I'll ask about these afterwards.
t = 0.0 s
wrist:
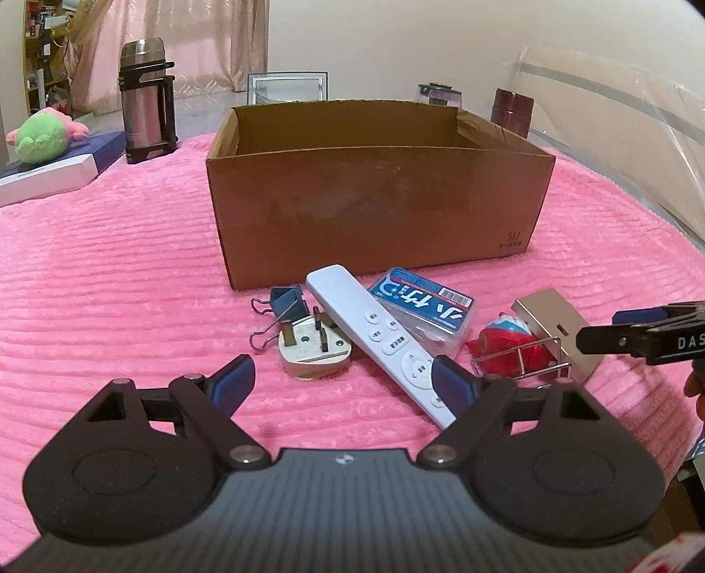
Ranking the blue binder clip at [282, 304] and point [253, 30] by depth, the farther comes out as point [253, 30].
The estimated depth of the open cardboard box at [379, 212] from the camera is 271 mm.
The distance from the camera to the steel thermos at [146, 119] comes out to 560 mm.
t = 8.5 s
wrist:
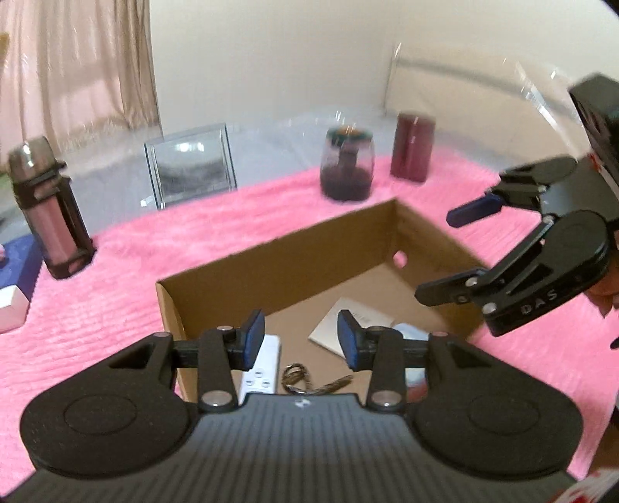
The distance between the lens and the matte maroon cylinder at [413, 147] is 706 mm.
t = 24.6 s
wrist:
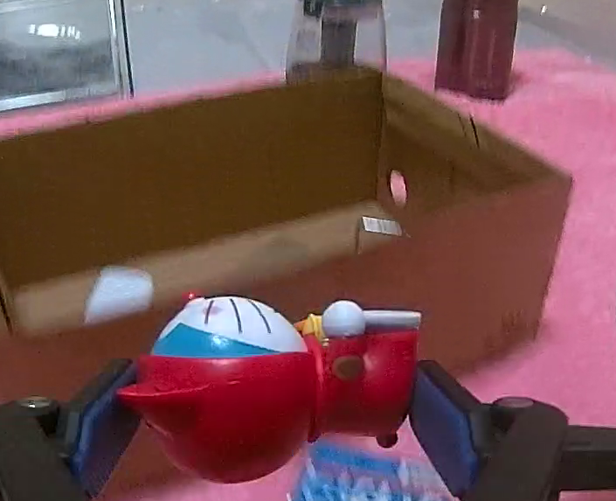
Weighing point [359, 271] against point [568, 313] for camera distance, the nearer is point [359, 271].
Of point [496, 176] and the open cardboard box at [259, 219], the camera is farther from the open cardboard box at [259, 219].
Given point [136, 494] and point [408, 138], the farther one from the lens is point [408, 138].
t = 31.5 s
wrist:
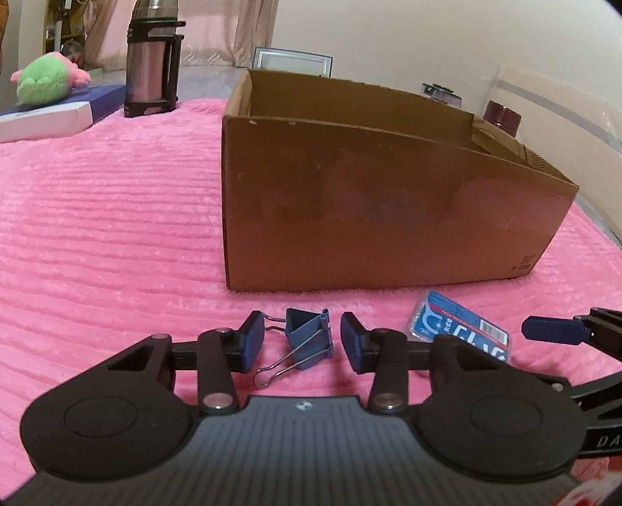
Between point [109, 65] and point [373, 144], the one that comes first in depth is point [373, 144].
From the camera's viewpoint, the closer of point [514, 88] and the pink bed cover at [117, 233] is the pink bed cover at [117, 233].
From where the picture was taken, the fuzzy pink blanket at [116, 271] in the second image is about 464 mm away.
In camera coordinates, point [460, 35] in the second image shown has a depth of 948 mm.
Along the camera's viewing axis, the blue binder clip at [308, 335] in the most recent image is 153 mm out.
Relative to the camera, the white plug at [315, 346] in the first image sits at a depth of 223 mm.
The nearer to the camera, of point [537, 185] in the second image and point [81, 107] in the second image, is point [537, 185] in the second image.
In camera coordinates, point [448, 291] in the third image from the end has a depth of 167 mm.
